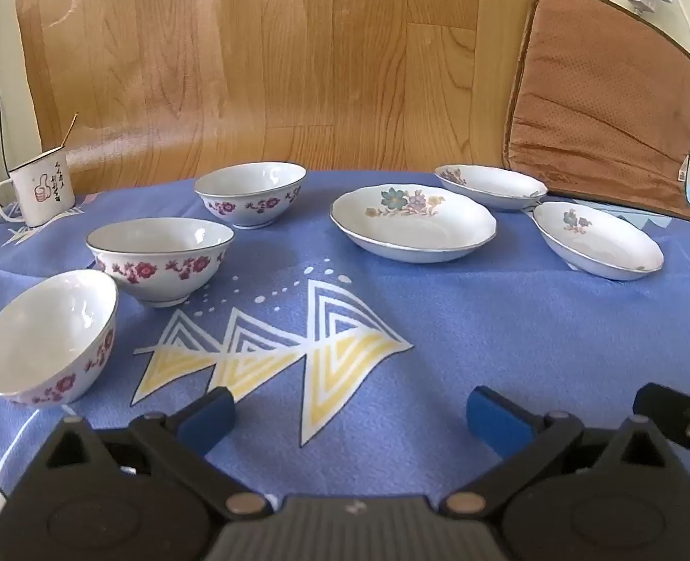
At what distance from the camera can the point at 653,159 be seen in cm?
41.6

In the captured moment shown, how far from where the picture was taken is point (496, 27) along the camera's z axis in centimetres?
36.4

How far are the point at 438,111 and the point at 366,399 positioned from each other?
0.413 m

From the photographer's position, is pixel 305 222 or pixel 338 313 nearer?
pixel 338 313

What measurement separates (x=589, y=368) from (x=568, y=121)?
40.9 cm

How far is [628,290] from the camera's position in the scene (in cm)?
20.5

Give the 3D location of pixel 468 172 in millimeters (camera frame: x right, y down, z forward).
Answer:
(137, -123, 391)

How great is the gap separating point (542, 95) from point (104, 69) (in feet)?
1.999

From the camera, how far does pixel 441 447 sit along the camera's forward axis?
12.7 centimetres

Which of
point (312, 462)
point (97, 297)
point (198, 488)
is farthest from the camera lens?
point (97, 297)

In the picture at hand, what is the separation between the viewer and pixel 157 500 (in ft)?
0.177

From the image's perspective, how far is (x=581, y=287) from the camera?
0.693 ft

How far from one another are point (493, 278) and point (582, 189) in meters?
0.293

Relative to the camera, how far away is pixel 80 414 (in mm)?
137

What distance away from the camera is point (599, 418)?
131mm

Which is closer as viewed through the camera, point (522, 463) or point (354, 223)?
point (522, 463)

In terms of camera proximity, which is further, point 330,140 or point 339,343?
point 330,140

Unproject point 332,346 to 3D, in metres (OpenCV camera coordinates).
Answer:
(-0.006, 0.031, 0.175)

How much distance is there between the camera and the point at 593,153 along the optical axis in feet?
1.398

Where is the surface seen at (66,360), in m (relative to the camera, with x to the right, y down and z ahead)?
(-0.149, 0.039, 0.153)

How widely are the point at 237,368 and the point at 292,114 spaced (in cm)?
37.9

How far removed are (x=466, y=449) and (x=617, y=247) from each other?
0.807 ft

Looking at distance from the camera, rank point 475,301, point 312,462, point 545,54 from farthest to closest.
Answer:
point 545,54 > point 475,301 > point 312,462
